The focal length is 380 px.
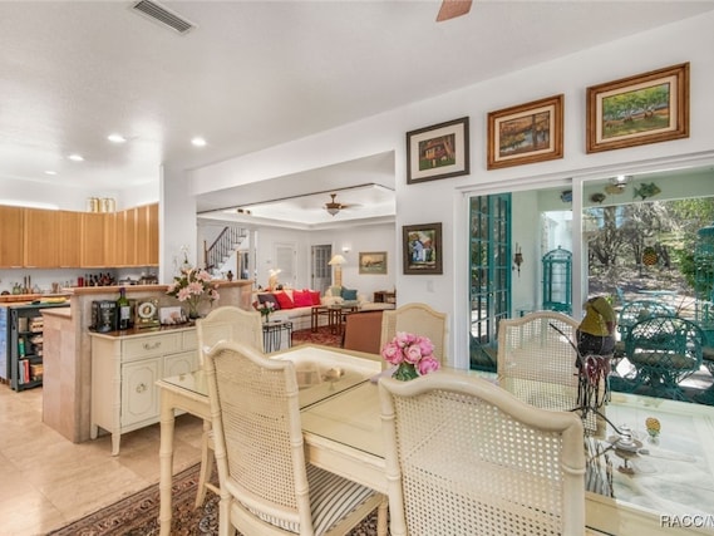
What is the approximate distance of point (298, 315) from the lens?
8348 mm

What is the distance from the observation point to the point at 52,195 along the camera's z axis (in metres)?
5.90

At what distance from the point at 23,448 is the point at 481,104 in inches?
171

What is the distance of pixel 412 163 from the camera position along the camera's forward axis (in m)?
3.17

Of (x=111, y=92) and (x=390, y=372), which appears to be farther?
(x=111, y=92)

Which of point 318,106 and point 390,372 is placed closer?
point 390,372

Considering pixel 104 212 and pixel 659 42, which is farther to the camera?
pixel 104 212

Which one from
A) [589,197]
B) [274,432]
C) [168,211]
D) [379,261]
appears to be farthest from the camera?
[379,261]

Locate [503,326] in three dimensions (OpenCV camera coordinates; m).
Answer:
(0.85, 0.34, 2.22)

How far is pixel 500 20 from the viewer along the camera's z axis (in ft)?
6.95

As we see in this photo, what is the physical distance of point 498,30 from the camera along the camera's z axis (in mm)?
2214

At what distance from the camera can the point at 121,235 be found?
226 inches

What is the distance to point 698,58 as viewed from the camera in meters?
2.13

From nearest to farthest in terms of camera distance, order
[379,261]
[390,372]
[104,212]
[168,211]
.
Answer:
[390,372]
[168,211]
[104,212]
[379,261]

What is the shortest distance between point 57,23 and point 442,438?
2.75m

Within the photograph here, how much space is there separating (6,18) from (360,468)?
2.82 m

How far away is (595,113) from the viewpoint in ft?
7.91

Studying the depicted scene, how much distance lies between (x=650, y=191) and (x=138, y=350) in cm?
385

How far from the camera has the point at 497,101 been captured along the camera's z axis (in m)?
2.79

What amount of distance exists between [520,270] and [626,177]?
4.21 feet

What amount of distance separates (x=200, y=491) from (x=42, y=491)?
3.51 feet

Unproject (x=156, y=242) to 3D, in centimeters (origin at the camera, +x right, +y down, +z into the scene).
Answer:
(-277, -34, 519)

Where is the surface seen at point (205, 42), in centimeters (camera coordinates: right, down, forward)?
(-90, -134, 223)
